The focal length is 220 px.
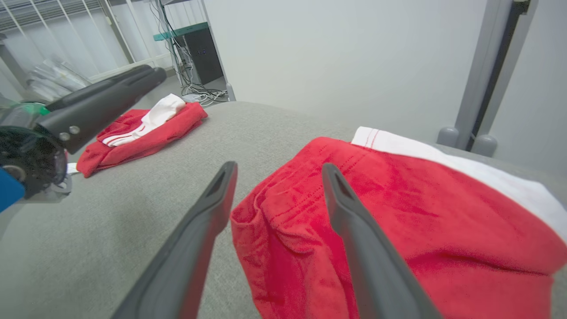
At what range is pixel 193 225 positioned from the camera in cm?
7.1

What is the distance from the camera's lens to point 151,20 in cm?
219.4

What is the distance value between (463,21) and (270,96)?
0.648 meters

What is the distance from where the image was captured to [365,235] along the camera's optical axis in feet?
0.237

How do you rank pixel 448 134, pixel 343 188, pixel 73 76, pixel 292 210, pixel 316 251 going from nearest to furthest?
pixel 343 188 → pixel 316 251 → pixel 292 210 → pixel 448 134 → pixel 73 76

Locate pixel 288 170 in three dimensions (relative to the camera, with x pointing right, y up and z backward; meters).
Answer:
(0.005, -0.010, -0.164)

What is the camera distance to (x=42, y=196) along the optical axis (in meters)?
0.118

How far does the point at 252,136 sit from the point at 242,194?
0.445ft

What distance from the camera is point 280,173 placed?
0.162m

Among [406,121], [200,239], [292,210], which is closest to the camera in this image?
[200,239]

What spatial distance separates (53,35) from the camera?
1.928 metres

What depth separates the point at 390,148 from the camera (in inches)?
6.29

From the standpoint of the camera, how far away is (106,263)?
0.196 meters

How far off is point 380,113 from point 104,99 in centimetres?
60.5

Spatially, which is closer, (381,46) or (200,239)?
(200,239)

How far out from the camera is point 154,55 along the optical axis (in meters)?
2.389

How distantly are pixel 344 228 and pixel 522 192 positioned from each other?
0.103 meters

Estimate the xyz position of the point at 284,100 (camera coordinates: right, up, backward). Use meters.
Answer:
(0.011, 0.223, -0.858)

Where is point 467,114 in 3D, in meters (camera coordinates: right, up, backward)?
(0.397, 0.092, -0.452)

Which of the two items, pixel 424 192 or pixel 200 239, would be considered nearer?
pixel 200 239

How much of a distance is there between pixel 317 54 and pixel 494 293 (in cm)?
66.1

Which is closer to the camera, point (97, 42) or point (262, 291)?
point (262, 291)

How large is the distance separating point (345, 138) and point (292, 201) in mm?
189
